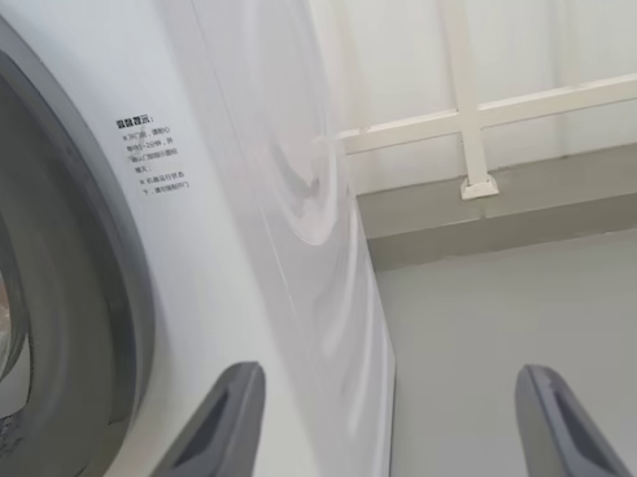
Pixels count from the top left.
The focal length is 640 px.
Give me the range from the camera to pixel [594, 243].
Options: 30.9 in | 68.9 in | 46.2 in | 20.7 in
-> 46.2 in
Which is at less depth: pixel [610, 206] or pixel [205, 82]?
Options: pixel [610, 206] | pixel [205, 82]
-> pixel [205, 82]
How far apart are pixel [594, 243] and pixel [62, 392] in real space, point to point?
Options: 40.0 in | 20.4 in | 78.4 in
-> 40.0 in
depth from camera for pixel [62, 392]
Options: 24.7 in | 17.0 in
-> 17.0 in
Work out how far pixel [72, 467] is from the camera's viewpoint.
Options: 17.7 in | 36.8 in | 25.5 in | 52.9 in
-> 17.7 in
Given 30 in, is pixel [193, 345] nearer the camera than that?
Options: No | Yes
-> Yes
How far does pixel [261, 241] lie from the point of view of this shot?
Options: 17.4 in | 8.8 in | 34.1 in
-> 17.4 in
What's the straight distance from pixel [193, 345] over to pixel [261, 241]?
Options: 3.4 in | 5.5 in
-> 3.4 in
